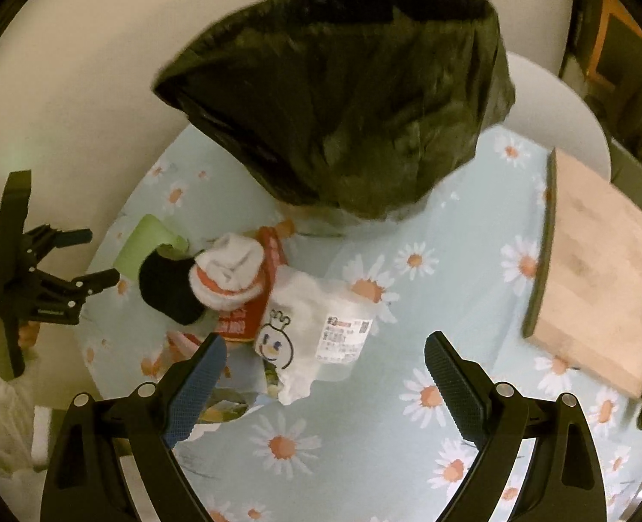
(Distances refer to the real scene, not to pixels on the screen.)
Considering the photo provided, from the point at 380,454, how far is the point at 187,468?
7.89 inches

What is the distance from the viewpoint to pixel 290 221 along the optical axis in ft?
0.878

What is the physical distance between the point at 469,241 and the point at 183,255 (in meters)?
0.272

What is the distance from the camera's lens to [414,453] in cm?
16.0

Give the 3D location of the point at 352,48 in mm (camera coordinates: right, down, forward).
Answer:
(11, -79, 74)

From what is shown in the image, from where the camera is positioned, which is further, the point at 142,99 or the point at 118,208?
the point at 118,208

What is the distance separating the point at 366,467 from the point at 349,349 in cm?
11.5

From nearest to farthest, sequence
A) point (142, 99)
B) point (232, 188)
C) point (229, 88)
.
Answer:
point (229, 88), point (232, 188), point (142, 99)

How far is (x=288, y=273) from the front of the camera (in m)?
0.170

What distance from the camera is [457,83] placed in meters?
0.090

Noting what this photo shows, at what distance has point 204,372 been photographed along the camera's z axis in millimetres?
86

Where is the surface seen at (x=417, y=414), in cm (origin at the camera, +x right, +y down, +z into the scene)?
(7.6, 12.1, 17.3)

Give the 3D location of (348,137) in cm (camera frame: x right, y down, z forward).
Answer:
(1.3, -5.8, 11.4)

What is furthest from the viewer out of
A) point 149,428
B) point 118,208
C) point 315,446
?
point 118,208

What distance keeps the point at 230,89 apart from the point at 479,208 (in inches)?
9.38

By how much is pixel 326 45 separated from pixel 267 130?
1.90 inches

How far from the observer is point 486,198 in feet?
0.746

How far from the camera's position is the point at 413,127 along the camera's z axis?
0.107m

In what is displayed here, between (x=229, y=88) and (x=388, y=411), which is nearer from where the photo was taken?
(x=229, y=88)

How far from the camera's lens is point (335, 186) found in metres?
0.143

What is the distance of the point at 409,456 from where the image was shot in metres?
0.160

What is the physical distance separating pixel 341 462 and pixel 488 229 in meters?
0.246

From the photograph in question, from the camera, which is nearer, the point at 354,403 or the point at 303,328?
the point at 303,328
